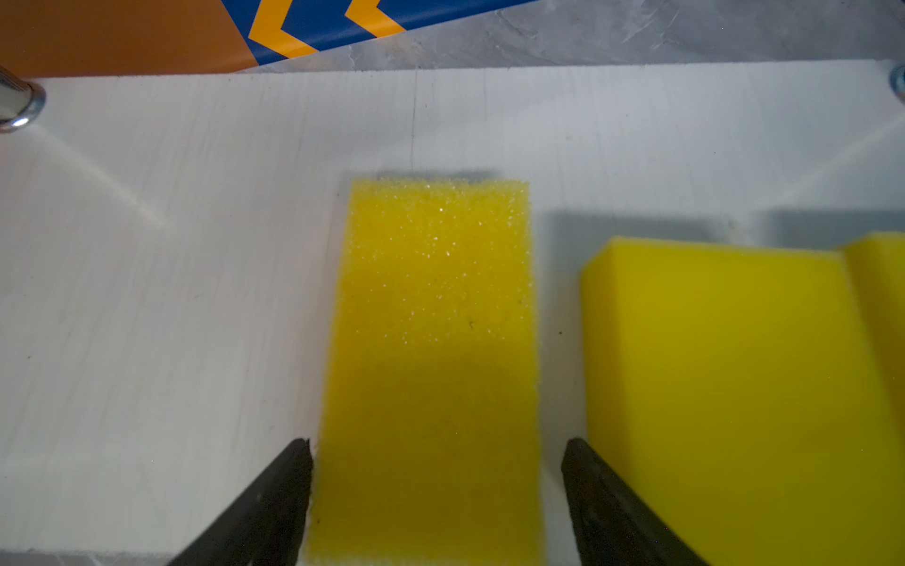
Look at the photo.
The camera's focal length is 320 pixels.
Is the end sponge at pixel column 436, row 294 beyond where the jaws end up after a 0.01m advance along their pointing direction? (Y/N) Answer: Y
Is the gripper's aim off the end sponge by no more than 0.01m? (Y/N) Answer: N
